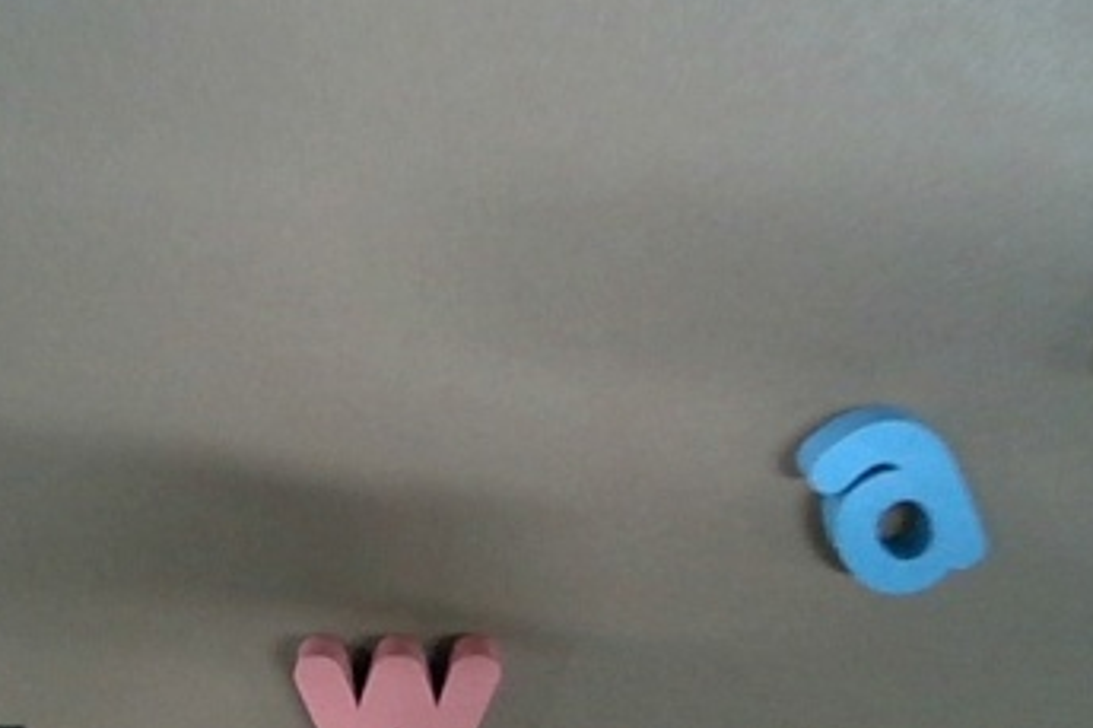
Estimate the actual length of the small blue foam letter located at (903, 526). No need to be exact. My estimate is 3 cm.
